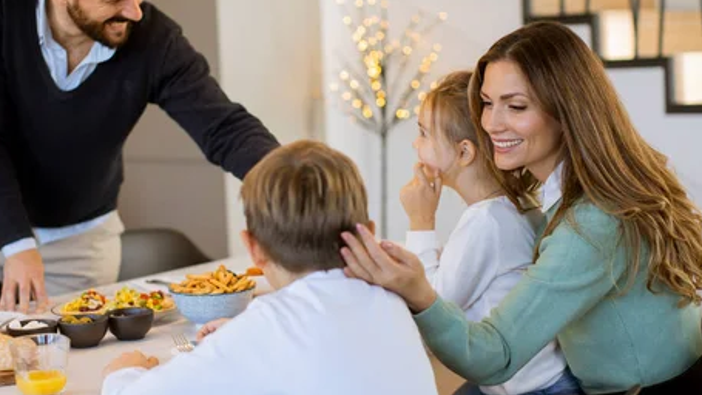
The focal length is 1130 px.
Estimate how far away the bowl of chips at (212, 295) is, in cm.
222.1
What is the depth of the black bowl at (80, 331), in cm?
211.1
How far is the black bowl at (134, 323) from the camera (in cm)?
218.0
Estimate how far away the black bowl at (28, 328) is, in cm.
207.6
